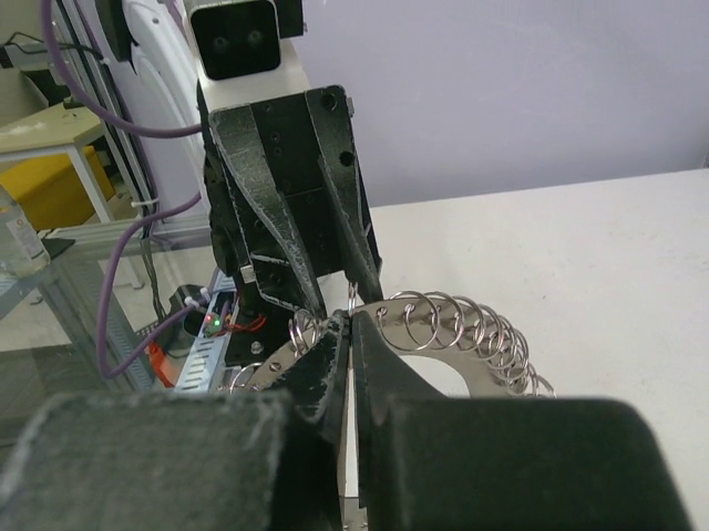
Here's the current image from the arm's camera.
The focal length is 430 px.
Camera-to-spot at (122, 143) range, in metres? 0.684
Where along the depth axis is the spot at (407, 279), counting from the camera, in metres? 0.543
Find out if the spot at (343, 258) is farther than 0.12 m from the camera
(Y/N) Y
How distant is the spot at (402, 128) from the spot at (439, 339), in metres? 0.611
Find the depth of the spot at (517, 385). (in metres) 0.186
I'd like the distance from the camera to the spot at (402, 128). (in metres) 0.723
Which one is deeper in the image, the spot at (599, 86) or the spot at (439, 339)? spot at (599, 86)
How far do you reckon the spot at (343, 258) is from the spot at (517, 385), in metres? 0.103
